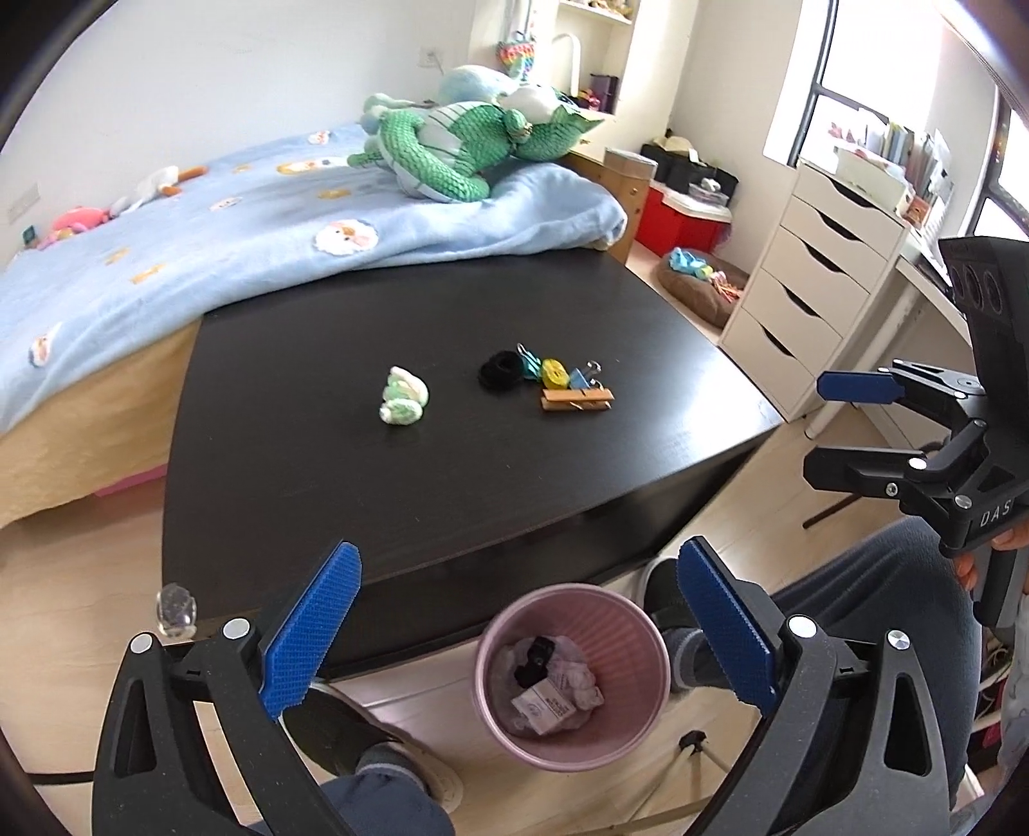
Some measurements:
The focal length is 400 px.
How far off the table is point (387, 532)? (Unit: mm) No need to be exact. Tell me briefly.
It's 0 millimeters up.
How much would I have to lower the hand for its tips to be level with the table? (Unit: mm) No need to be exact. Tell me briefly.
I'd estimate 113 millimeters.
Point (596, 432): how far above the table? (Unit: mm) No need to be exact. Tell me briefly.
Its height is 0 millimeters.
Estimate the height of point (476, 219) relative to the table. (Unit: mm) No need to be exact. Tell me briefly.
It's 46 millimeters up.
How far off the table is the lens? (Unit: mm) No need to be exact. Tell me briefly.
It's 234 millimeters up.
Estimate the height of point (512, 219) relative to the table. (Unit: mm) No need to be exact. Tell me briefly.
It's 42 millimeters up.
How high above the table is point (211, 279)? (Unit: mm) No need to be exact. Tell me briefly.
Its height is 36 millimeters.
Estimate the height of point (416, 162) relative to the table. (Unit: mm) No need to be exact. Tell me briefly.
Its height is 118 millimeters.
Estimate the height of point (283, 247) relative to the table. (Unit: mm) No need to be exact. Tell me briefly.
It's 42 millimeters up.
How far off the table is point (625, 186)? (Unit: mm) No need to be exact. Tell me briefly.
It's 110 millimeters up.
